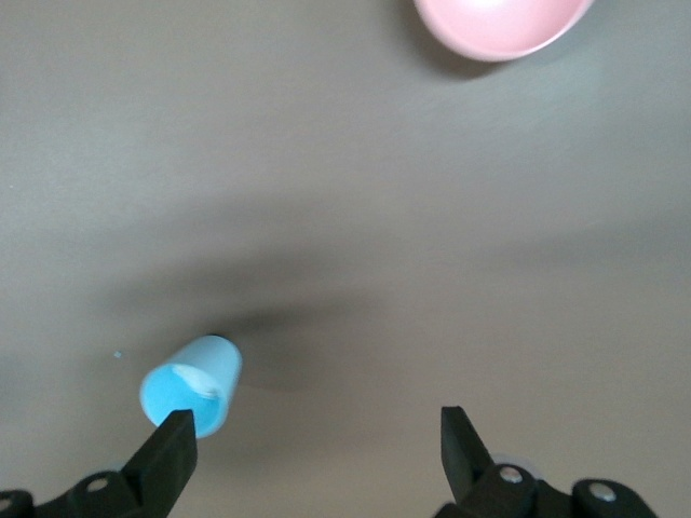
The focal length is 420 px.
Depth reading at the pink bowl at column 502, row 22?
~33.7 cm
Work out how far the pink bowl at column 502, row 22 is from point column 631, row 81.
~12.4 cm
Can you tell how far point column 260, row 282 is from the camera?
~42.1 cm
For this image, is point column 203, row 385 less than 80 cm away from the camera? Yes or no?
yes
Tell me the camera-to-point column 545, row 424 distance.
~45.0 cm
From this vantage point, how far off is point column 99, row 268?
~42.2 cm
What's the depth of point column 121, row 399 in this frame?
~46.5 cm
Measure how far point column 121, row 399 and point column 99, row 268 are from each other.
~15.5 cm
